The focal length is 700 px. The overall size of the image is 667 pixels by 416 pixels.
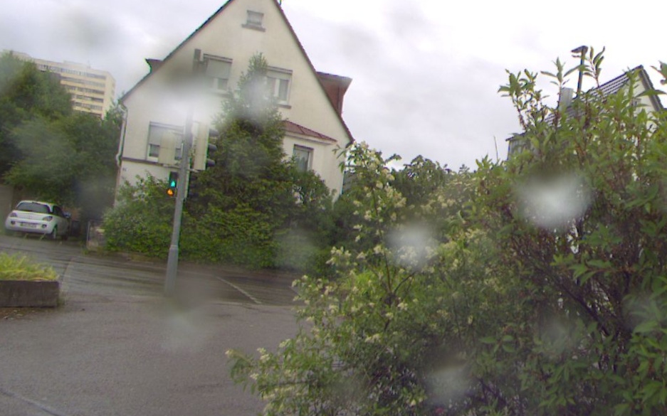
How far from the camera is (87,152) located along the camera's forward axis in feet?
107

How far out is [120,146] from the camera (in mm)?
28222

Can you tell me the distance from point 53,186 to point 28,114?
10.5 metres

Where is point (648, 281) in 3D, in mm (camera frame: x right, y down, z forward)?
(951, 210, 1991)

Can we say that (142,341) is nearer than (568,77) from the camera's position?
No

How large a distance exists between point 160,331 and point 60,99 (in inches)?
1448

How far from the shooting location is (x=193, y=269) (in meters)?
25.0

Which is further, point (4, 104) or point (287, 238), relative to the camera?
point (4, 104)

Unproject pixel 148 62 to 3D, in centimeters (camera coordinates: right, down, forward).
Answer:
(-756, -584, 3236)

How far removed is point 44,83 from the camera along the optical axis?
141 feet

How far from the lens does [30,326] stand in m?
8.23

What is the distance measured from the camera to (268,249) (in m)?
25.5

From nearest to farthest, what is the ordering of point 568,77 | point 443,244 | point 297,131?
point 568,77 < point 443,244 < point 297,131

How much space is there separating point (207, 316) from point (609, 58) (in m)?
8.91

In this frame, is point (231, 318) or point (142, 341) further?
point (231, 318)

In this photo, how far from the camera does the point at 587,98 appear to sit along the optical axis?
242 centimetres

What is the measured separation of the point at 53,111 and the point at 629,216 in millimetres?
42916

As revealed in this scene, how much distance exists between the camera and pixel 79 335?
795 centimetres

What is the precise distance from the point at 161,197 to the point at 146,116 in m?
4.32

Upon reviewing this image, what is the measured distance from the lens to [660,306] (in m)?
1.89

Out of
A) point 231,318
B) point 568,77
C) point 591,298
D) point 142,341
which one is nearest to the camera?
point 591,298

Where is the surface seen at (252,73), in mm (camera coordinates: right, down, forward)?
(-2816, -4710, 27227)

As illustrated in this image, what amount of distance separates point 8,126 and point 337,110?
20.0 meters
